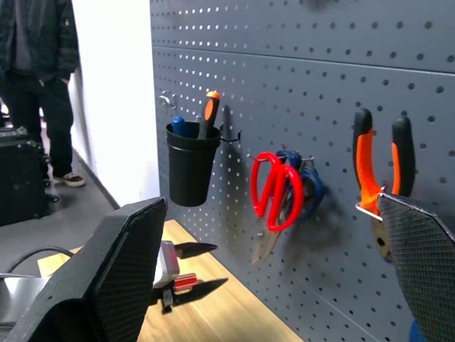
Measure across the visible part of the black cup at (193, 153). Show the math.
Actual size ≈ 13.4 cm
Edge pixels: (193, 122), (193, 206)
Apparent size = 206 − 122 = 84 px
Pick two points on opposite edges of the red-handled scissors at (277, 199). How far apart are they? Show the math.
Actual size ≈ 9.4 cm
Edge pixels: (275, 154), (279, 231)
Apparent size = √((279 − 275)² + (231 − 154)²) = 77 px
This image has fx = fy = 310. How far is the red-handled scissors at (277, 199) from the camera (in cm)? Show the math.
Depth = focal length × actual size / apparent size = 310 × 9.4 / 77 = 37.8 cm
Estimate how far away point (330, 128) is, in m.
0.346
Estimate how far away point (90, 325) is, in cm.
6.2
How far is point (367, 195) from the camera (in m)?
0.285
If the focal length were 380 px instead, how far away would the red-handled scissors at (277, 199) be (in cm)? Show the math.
Depth = focal length × actual size / apparent size = 380 × 9.4 / 77 = 46.4 cm
